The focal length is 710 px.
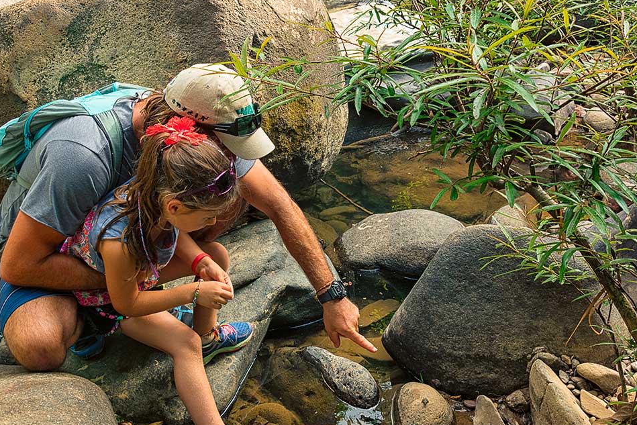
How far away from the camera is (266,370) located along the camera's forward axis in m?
3.39

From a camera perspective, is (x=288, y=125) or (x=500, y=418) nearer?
(x=500, y=418)

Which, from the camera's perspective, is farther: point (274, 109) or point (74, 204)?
point (274, 109)

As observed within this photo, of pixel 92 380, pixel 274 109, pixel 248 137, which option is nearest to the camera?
pixel 248 137

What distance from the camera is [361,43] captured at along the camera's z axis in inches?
90.0

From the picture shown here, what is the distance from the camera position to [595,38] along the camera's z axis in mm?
2752

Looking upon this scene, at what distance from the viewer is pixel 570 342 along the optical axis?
3004 mm

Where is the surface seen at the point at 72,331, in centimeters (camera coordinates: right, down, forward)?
(-99, 48, 287)

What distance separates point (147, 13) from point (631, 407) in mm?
3005

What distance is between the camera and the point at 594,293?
257 cm

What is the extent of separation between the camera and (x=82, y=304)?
2.93 m

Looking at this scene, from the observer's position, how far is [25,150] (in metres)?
2.76

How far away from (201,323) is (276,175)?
52.0 inches

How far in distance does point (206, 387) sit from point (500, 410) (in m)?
1.26

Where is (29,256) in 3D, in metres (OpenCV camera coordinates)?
(-1.09, 0.16, 2.69)

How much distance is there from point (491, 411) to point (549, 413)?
320 millimetres

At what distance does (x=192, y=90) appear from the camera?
243 centimetres

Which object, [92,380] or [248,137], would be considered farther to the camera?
[92,380]

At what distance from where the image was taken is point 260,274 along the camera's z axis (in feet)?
11.9

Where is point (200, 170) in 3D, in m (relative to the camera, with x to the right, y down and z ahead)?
(-0.38, -0.13, 2.30)

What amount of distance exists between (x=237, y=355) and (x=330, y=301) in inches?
26.5

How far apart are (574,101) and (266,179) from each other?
133 centimetres

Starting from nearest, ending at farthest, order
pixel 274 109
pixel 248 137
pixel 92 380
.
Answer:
pixel 248 137, pixel 92 380, pixel 274 109
